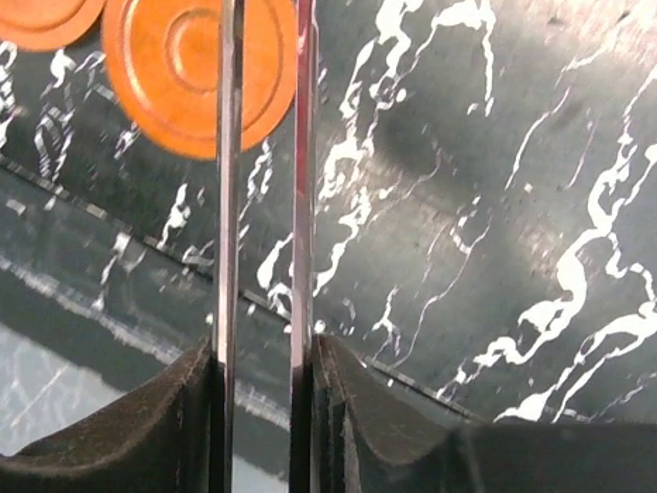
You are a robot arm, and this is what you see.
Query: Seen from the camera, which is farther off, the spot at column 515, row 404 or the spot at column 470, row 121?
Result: spot at column 515, row 404
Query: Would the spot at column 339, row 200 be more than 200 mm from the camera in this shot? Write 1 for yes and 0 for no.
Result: 1
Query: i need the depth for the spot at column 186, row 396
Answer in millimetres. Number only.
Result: 94
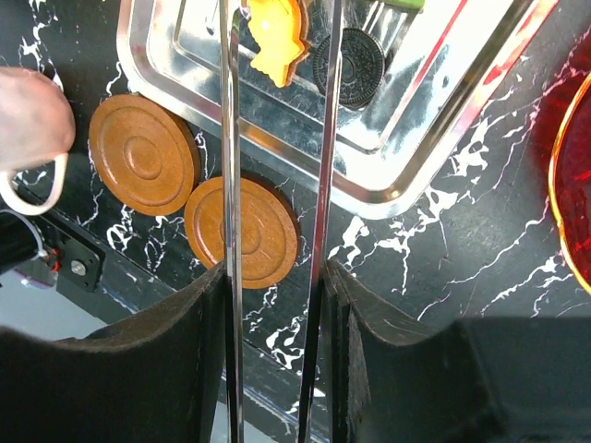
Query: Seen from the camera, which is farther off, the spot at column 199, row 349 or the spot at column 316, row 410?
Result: spot at column 316, row 410
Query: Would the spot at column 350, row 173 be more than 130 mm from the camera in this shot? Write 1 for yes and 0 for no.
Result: 1
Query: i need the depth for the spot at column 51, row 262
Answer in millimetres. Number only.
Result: 437
